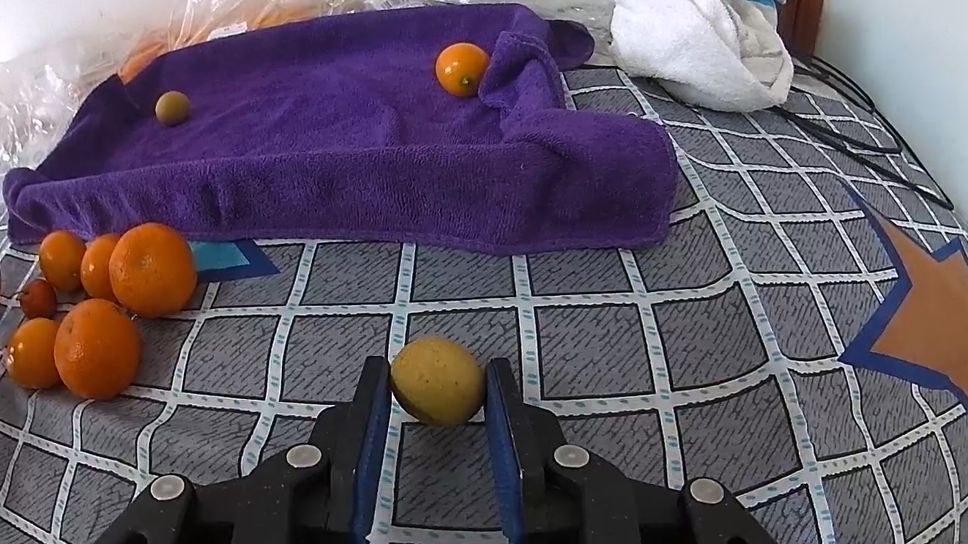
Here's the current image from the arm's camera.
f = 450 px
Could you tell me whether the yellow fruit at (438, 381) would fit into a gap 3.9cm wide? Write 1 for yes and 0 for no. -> 1
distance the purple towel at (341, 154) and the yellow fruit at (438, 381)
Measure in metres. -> Approximately 0.099m
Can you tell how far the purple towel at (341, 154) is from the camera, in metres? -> Approximately 0.168m
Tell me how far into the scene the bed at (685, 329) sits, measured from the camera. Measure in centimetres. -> Approximately 13.6cm
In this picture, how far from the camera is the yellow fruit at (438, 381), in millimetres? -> Approximately 107mm
